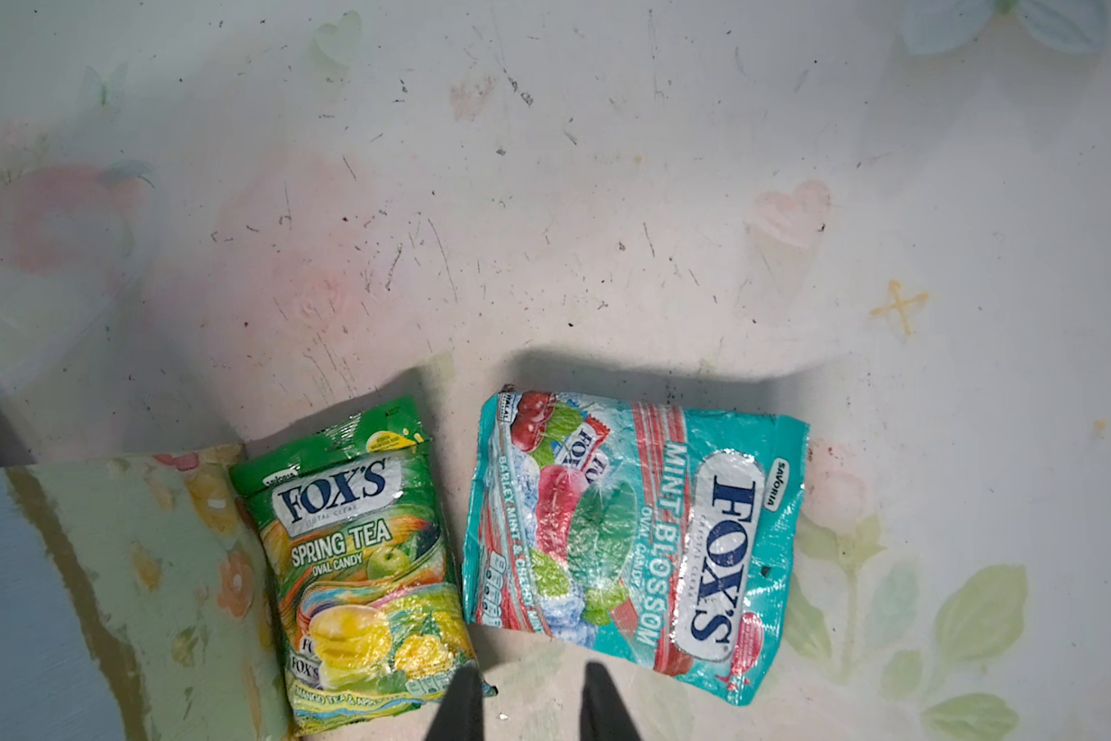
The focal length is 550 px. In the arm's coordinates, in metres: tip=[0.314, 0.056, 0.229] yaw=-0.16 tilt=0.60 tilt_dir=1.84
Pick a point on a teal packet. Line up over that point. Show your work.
Teal packet: pixel (632, 503)
Spot straight below the gripper: (618, 517)
Gap right in the image ≈ 0.007 m
Gap up in the image ≈ 0.006 m
Image right, in the arm's axes = (cos(yaw), sin(yaw)) = (cos(-0.16), sin(-0.16)) = (0.987, -0.159)
Image up, in the arm's axes = (-sin(yaw), cos(yaw)) = (0.159, 0.987)
Move = gap right * image right + gap up * image up = 0.007 * (0.987, -0.159) + 0.006 * (0.159, 0.987) = (0.008, 0.005) m
Target = tip + move = (0.314, 0.056) + (0.008, 0.005) = (0.322, 0.061) m
Distance to move = sqrt(0.008^2 + 0.005^2) = 0.009 m
Lined up before moving (within 0.02 m)? 0.009 < 0.02, so yes
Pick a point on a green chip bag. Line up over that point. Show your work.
Green chip bag: pixel (342, 503)
Spot straight below the gripper: (618, 517)
Gap right in the image ≈ -0.155 m
Gap up in the image ≈ 0.000 m
Image right, in the arm's axes = (cos(yaw), sin(yaw)) = (cos(-0.16), sin(-0.16)) = (0.987, -0.159)
Image up, in the arm's axes = (-sin(yaw), cos(yaw)) = (0.159, 0.987)
Move = gap right * image right + gap up * image up = -0.155 * (0.987, -0.159) + 0.000 * (0.159, 0.987) = (-0.153, 0.025) m
Target = tip + move = (0.314, 0.056) + (-0.153, 0.025) = (0.161, 0.081) m
Distance to move = sqrt((-0.153)^2 + 0.025^2) = 0.155 m
Lined up before moving (within 0.02 m)? 0.155 >= 0.02, so no
